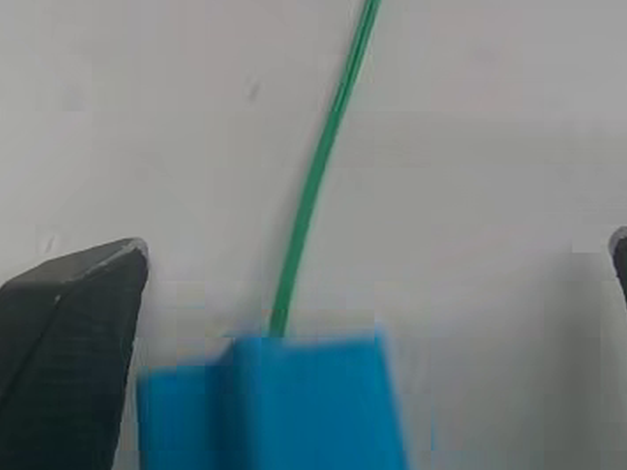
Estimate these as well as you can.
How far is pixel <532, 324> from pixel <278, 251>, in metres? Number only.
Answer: 0.04
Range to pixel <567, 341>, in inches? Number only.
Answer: 4
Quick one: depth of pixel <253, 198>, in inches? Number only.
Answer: 4
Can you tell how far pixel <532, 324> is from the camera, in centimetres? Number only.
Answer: 11
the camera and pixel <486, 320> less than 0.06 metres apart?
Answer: No
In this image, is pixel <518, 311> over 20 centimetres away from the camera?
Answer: No
